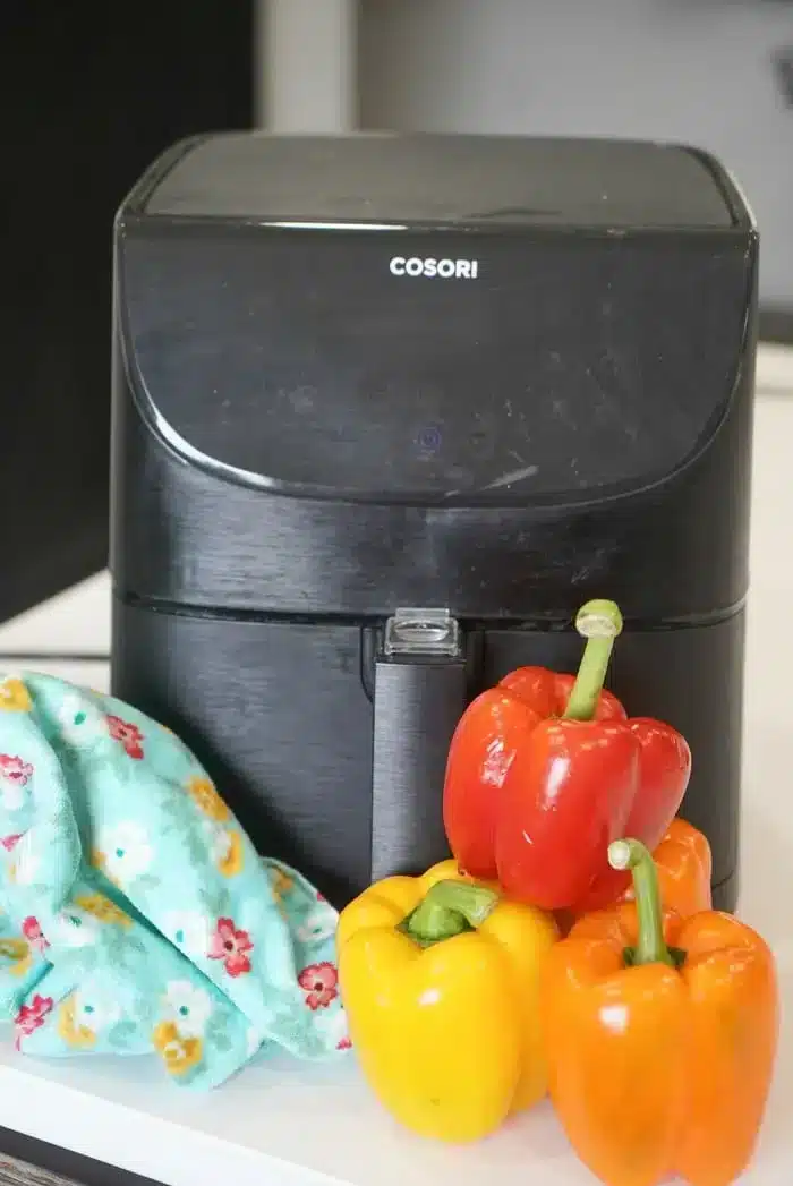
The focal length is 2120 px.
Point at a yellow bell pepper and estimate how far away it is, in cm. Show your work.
Pixel: (445, 1001)
Endpoints: (423, 878), (471, 1138)
Size in the image = sqrt((471 - 423)**2 + (1138 - 878)**2) = 264 px
Real size ~ 9.8 cm
Distance = focal length * real size / size in the image = 2120 * 9.8 / 264 = 78.7 cm
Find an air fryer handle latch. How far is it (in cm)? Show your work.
Pixel: (415, 735)
Endpoints: (401, 871), (427, 609)
Size in the image = sqrt((427 - 401)**2 + (871 - 609)**2) = 263 px
Real size ~ 10.6 cm
Distance = focal length * real size / size in the image = 2120 * 10.6 / 263 = 85.4 cm
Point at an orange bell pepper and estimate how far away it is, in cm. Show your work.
Pixel: (682, 869)
Endpoints: (681, 916), (684, 820)
Size in the image = sqrt((684 - 681)**2 + (916 - 820)**2) = 96 px
Real size ~ 3.9 cm
Distance = focal length * real size / size in the image = 2120 * 3.9 / 96 = 86.1 cm
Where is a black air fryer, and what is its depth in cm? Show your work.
Pixel: (426, 460)
Endpoints: (283, 858), (544, 141)
Size in the image = sqrt((544 - 283)**2 + (858 - 141)**2) = 763 px
Real size ~ 31.4 cm
Distance = focal length * real size / size in the image = 2120 * 31.4 / 763 = 87.2 cm
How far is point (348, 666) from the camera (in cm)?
88.0
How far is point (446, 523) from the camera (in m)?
0.863
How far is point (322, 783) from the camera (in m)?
0.895
